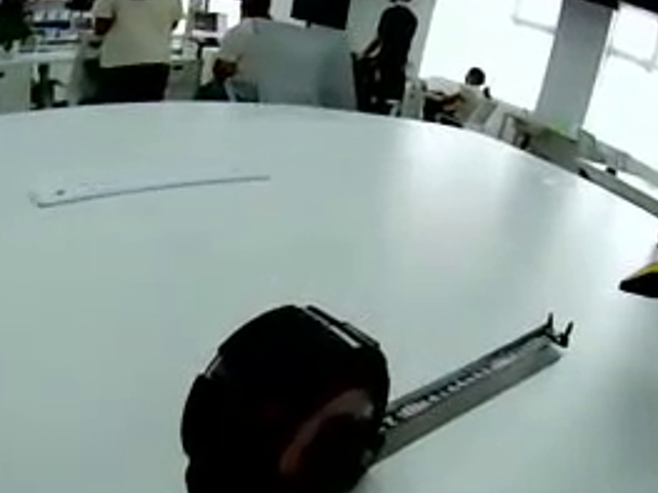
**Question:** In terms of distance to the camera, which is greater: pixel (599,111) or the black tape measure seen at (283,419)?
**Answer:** The farther one is pixel (599,111).

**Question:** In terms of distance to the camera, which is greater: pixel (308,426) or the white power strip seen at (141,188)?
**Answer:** The farther one is the white power strip seen at (141,188).

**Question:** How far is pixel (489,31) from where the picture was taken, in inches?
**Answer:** 221.5 inches.

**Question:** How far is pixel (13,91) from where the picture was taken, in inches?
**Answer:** It's 117.2 inches away.

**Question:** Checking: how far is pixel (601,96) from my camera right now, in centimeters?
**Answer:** Somewhere near 482.9 centimeters.

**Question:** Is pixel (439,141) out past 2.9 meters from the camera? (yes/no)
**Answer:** no

